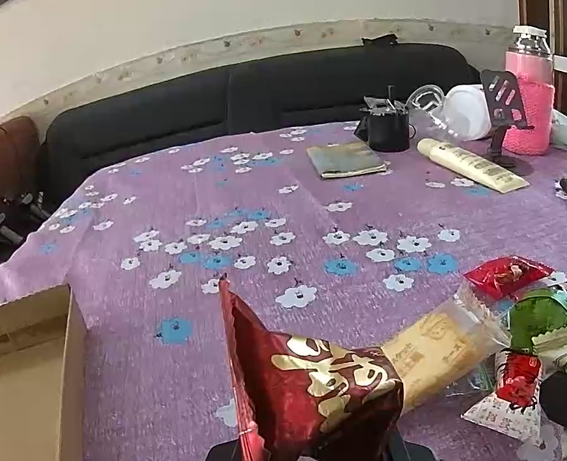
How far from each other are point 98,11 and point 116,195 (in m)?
1.45

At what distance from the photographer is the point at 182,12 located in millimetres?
1472

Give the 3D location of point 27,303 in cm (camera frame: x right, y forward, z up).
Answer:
(-18.9, 24.1, -4.3)

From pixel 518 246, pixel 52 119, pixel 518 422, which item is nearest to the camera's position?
pixel 518 422

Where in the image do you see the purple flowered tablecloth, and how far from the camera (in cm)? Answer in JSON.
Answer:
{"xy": [260, 226], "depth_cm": 35.5}

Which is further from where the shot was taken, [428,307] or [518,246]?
[518,246]

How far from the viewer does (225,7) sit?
58.16 inches

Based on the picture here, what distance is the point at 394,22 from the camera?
59.62 inches

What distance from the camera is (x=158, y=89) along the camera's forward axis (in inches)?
57.02

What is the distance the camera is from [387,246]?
0.978ft

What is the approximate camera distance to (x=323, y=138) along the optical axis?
58.4 cm

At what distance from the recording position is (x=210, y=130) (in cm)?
144.3

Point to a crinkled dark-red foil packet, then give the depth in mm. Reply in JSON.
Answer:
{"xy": [318, 392], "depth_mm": 76}

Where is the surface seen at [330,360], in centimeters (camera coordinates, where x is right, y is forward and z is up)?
(1.1, 8.5, -3.0)

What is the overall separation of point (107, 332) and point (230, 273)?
0.339ft

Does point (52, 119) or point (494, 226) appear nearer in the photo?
point (494, 226)

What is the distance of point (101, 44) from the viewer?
1.49 m

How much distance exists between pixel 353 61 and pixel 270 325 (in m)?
1.41

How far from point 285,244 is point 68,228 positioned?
300mm
